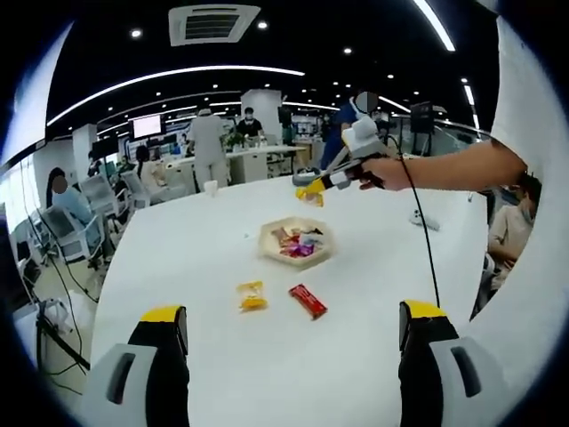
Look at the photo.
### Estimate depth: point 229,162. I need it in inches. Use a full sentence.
Looking through the camera, point 229,162 is about 119.0 inches away.

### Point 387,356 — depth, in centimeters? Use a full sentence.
Point 387,356 lies at roughly 21.1 centimeters from the camera.

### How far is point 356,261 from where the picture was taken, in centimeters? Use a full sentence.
Point 356,261 appears at a camera distance of 44.0 centimeters.

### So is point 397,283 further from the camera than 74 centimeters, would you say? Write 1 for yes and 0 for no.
0

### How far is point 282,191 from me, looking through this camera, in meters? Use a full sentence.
Point 282,191 appears at a camera distance of 0.939 meters.

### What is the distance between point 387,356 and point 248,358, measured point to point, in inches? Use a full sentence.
Point 387,356 and point 248,358 sit about 8.7 inches from each other.

